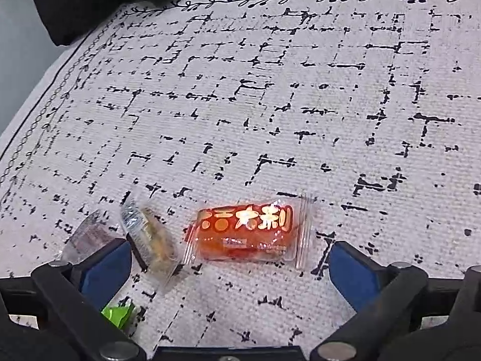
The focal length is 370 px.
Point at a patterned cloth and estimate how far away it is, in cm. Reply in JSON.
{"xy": [437, 102], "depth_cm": 18.5}
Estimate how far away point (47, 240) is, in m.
0.271
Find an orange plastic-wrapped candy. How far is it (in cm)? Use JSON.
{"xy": [272, 230], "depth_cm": 16.8}
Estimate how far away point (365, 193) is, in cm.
17.6
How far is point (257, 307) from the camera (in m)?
0.166
